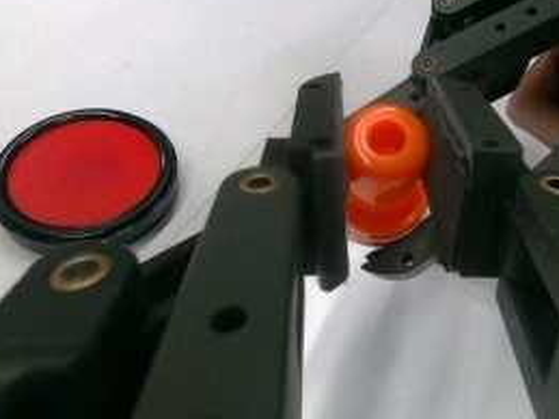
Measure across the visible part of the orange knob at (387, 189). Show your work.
Actual span ≈ 3.1 cm
Endpoints: (387, 104), (387, 240)
Span in pixels = 240 − 104 = 136 px
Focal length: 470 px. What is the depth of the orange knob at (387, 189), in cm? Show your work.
Distance from the camera = focal length × actual span ÷ span in pixels = 470 × 3.1 ÷ 136 = 10.7 cm
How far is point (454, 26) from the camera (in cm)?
14.3
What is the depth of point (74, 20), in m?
0.263
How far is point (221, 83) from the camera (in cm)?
25.4
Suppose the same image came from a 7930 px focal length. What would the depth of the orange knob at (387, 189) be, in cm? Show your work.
Distance from the camera = focal length × actual span ÷ span in pixels = 7930 × 3.1 ÷ 136 = 180.8 cm
